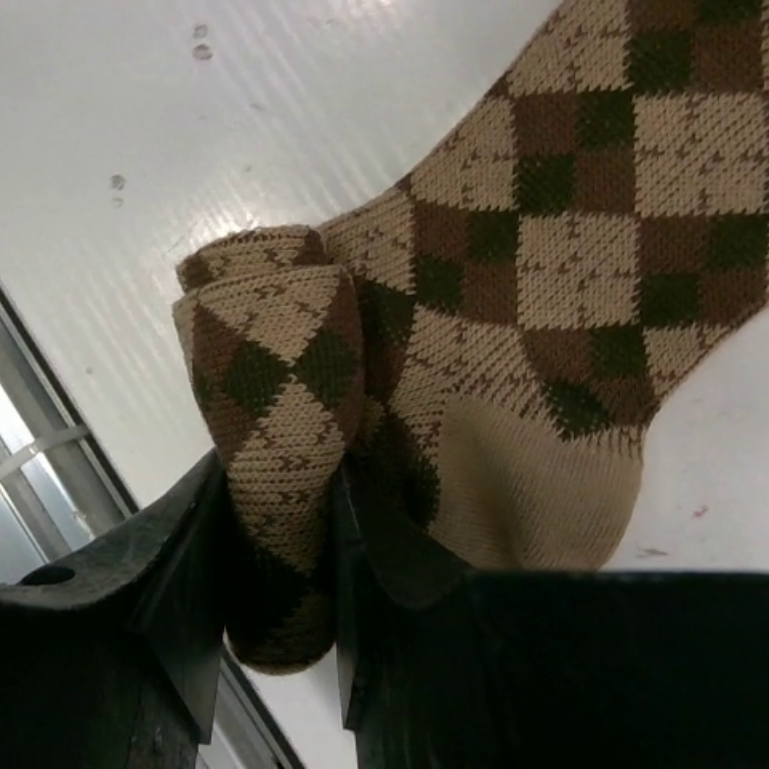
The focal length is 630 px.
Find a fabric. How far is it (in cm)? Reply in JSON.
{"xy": [486, 332], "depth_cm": 13.5}
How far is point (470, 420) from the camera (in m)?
0.134
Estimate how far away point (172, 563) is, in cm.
8.2
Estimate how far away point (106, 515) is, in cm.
18.0
